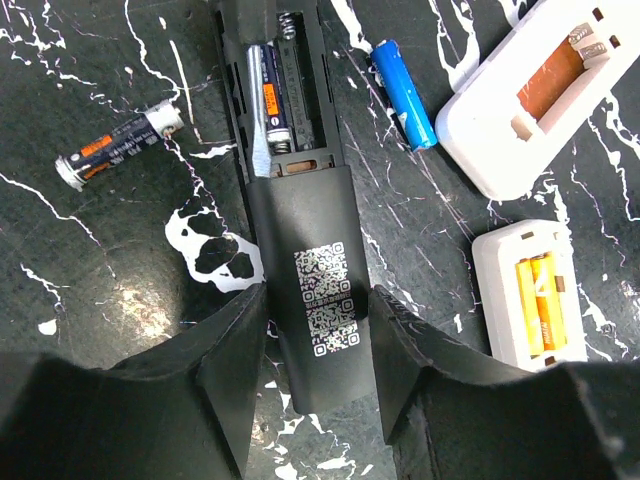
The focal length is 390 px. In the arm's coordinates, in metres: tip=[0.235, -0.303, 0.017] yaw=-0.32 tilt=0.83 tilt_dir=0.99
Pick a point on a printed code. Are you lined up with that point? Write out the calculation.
Printed code: pixel (325, 285)
Where the gripper would land if lowered straight down: (316, 294)
Error right in the image ≈ 0.001 m
Error up in the image ≈ 0.006 m
Image right, in the arm's axes = (cos(yaw), sin(yaw)) = (cos(-0.32), sin(-0.32)) = (0.949, -0.315)
Image up, in the arm's axes = (-sin(yaw), cos(yaw)) = (0.315, 0.949)
Move = error right * image right + error up * image up = 0.001 * (0.949, -0.315) + 0.006 * (0.315, 0.949) = (0.003, 0.005) m
Target = tip + move = (0.235, -0.303) + (0.003, 0.005) = (0.238, -0.298) m
Distance to move = sqrt(0.003^2 + 0.005^2) = 0.006 m
Lined up (within 0.02 m)? 0.006 < 0.02, so yes
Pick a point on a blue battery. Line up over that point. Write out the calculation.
Blue battery: pixel (385, 55)
Where the gripper would land if lowered straight down: (316, 294)
Error right in the image ≈ 0.025 m
Error up in the image ≈ 0.092 m
Image right, in the arm's axes = (cos(yaw), sin(yaw)) = (cos(-0.32), sin(-0.32)) = (0.949, -0.315)
Image up, in the arm's axes = (-sin(yaw), cos(yaw)) = (0.315, 0.949)
Move = error right * image right + error up * image up = 0.025 * (0.949, -0.315) + 0.092 * (0.315, 0.949) = (0.053, 0.079) m
Target = tip + move = (0.235, -0.303) + (0.053, 0.079) = (0.288, -0.224) m
Distance to move = sqrt(0.053^2 + 0.079^2) = 0.095 m
Lined up already (within 0.02 m)? 0.095 >= 0.02, so no
